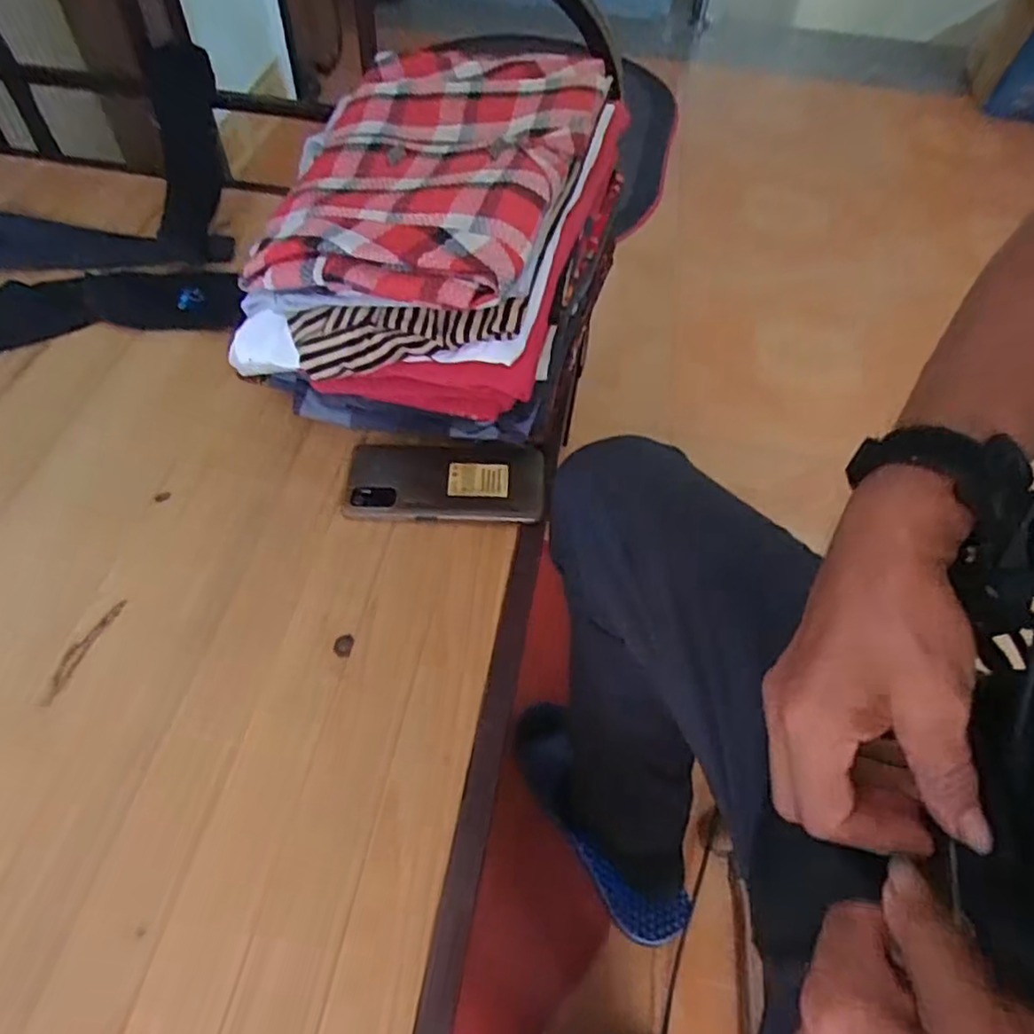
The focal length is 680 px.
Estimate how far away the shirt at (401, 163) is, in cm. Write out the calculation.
Edges: (245, 288), (600, 62)
Real size across the line of sight ≈ 32.1 cm
Size in pixels = √((600 - 245)² + (288 - 62)²) = 421 px
Distance = focal length × real size / size in pixels = 680 × 32.1 / 421 = 51.8 cm
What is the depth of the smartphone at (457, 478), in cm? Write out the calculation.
Edges: (346, 479), (546, 486)
Real size across the line of sight ≈ 16.3 cm
Size in pixels = √((546 - 346)² + (486 - 479)²) = 200 px
Distance = focal length × real size / size in pixels = 680 × 16.3 / 200 = 55.4 cm
